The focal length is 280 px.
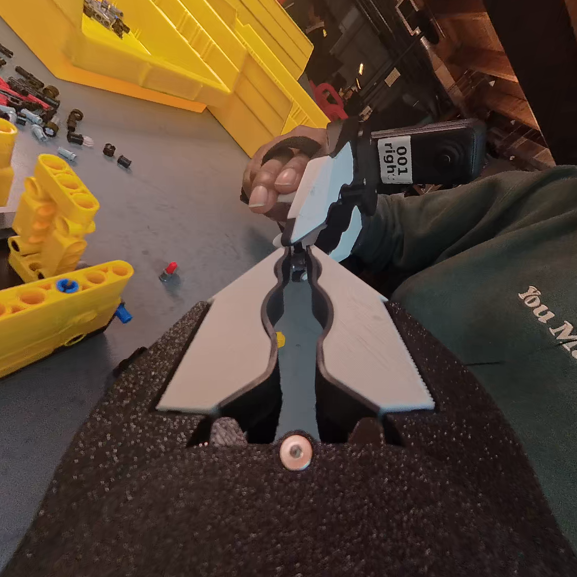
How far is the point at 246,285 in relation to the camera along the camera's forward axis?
0.106 metres

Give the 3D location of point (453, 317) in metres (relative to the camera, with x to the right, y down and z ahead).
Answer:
(0.167, 0.029, 0.272)

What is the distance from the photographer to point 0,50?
210 mm

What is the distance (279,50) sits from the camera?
2.006ft

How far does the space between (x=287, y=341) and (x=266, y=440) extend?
85 mm

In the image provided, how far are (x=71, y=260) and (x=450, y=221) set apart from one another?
0.398 metres

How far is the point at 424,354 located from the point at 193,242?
0.679 ft

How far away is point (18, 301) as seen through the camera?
0.075 m

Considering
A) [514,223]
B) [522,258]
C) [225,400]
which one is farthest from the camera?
[514,223]

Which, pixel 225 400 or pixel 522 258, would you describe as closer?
pixel 225 400

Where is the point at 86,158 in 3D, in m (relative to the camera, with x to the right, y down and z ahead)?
(-0.149, -0.098, 0.211)

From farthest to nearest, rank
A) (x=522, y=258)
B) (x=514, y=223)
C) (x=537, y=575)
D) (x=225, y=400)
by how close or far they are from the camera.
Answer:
1. (x=514, y=223)
2. (x=522, y=258)
3. (x=225, y=400)
4. (x=537, y=575)

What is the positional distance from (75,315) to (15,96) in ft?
0.671

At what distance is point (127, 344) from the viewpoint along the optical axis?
0.520 ft

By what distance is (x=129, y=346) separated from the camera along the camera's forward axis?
15.9cm

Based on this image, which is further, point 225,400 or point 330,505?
point 225,400

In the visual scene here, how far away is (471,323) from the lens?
0.848 feet

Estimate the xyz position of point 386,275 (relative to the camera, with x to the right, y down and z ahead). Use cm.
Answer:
(15.6, -2.2, 42.6)

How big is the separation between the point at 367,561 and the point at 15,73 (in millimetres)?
339

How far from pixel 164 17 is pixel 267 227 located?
1.021ft

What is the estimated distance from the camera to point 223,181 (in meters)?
0.327

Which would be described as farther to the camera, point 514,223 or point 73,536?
point 514,223

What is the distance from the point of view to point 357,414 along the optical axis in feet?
0.226
